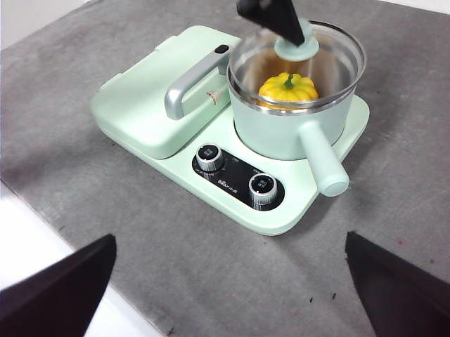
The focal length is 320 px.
- side shift to align with the lid at pixel column 330, row 49: 122 mm right.
- distance from fingertips to the small steamer at pixel column 280, row 130: 256 mm.
- the pumpkin at pixel column 288, row 87 left or right of hand: Right.
- TCP to the pumpkin at pixel column 288, row 87 along tool axis: 319 mm.
- Up or down in image to aim the gripper at the pumpkin at pixel column 288, row 87: Up.
- vertical error from the gripper axis to the lid at pixel column 330, row 49, wrist view: 66 mm up.
